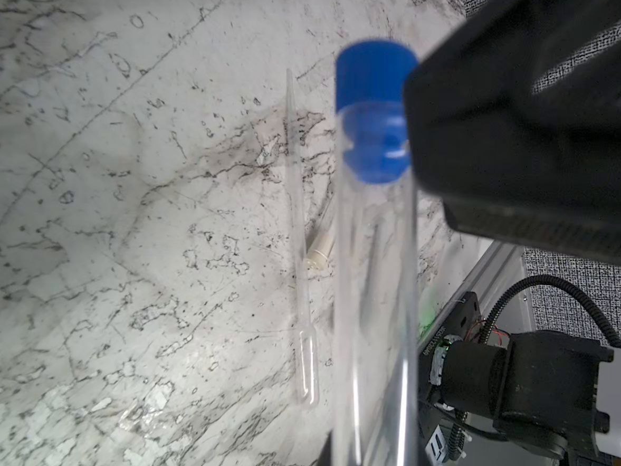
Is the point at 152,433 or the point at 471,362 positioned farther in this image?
the point at 471,362

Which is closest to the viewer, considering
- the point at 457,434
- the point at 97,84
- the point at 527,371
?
the point at 97,84

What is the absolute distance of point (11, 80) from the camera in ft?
0.517

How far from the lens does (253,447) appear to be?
0.704 feet

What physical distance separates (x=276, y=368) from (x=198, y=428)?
0.052 metres

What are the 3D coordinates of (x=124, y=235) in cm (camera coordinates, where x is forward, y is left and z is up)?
(17.9, 8.3, -0.1)

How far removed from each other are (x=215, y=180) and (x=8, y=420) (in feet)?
0.408

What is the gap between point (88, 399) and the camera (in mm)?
167

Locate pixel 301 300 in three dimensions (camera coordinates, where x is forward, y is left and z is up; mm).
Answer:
(242, 4, -43)

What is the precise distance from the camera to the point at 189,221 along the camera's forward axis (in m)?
0.197

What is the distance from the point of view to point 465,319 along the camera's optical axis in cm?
38.2

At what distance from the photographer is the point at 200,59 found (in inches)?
8.07

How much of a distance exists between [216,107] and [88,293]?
107 mm

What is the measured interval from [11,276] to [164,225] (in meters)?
0.057

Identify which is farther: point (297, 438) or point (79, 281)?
point (297, 438)

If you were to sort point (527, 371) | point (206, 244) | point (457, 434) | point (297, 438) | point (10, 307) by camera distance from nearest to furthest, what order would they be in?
1. point (10, 307)
2. point (206, 244)
3. point (297, 438)
4. point (527, 371)
5. point (457, 434)

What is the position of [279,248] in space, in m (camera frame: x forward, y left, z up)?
(0.232, 0.018, -0.010)

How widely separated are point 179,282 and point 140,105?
0.082 m

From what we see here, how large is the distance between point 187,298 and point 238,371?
5.0 centimetres

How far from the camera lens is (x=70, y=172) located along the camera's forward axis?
167 mm

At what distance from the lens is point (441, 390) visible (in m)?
0.323

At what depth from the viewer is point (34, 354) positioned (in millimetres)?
157

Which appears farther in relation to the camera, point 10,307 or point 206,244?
point 206,244
